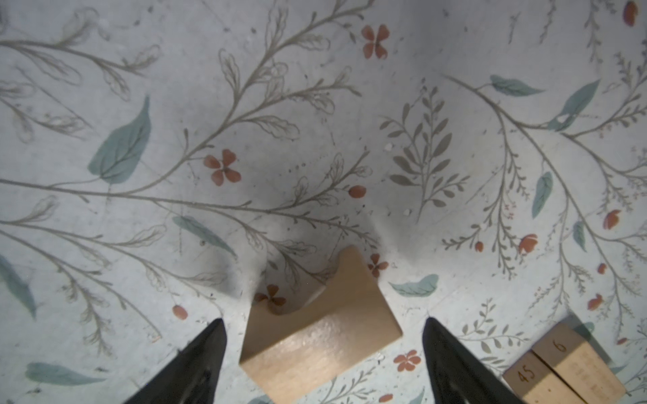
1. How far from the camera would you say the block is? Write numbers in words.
nine centimetres
